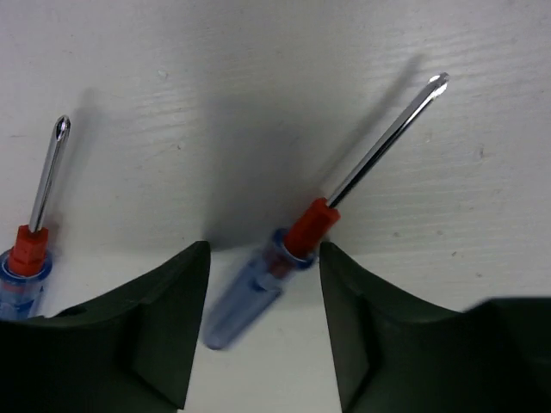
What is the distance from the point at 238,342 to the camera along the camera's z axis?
0.195 m

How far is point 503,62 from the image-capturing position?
0.100 m

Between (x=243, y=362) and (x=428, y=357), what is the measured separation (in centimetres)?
18.0

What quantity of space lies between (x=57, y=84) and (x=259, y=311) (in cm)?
12.0

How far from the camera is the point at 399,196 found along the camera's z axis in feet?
0.428

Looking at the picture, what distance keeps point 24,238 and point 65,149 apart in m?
0.043

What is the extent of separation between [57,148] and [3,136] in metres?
0.019

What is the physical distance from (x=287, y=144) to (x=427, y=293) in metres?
0.105

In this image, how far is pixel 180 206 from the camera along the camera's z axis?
136mm

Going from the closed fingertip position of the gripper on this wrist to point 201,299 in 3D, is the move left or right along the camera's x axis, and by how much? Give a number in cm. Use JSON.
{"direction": "left", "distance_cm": 2.4}

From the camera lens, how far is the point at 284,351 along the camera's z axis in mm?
200

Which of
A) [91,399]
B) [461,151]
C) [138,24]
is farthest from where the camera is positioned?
[461,151]

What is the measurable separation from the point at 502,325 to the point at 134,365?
70 millimetres

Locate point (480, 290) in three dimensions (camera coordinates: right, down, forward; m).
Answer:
(0.099, 0.039, 0.162)

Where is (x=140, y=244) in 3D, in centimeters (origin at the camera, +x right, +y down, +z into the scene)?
(-6.1, 1.5, 15.0)

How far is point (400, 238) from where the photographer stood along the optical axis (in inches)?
5.65

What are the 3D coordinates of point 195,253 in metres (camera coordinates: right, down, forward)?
(-0.031, 0.016, 0.126)

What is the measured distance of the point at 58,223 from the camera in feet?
0.471

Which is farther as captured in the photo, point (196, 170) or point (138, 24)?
point (196, 170)

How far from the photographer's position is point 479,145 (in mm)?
117

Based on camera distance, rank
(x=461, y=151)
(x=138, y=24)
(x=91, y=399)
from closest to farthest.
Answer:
1. (x=91, y=399)
2. (x=138, y=24)
3. (x=461, y=151)

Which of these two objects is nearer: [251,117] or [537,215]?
[251,117]

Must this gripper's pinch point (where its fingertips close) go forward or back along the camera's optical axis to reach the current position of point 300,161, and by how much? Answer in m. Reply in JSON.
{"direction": "back", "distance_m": 0.027}

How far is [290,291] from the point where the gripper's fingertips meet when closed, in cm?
3.1

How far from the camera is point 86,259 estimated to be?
0.514ft

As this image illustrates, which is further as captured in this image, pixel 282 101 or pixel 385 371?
pixel 282 101

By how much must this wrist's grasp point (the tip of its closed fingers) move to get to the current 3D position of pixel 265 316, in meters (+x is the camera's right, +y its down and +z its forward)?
(-0.001, 0.040, 0.029)
